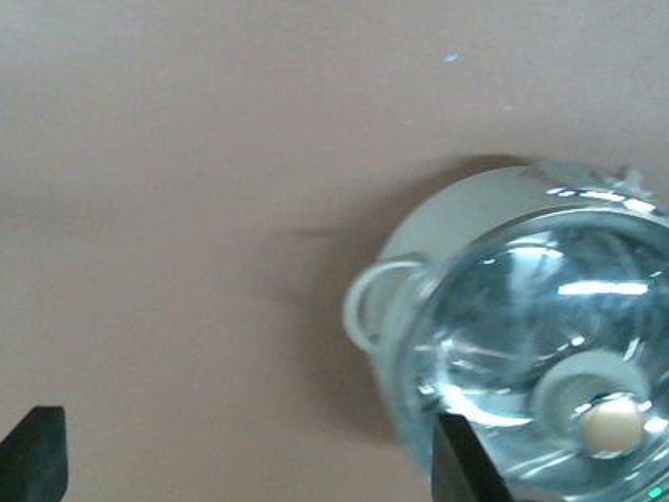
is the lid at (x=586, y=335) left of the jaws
no
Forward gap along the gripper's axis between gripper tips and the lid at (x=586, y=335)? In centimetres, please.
It's 32.4 centimetres.
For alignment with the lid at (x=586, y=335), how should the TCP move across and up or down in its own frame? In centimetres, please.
It's 24.5 centimetres to the right and 6.6 centimetres down in the gripper's frame.
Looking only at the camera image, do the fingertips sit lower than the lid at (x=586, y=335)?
Yes.
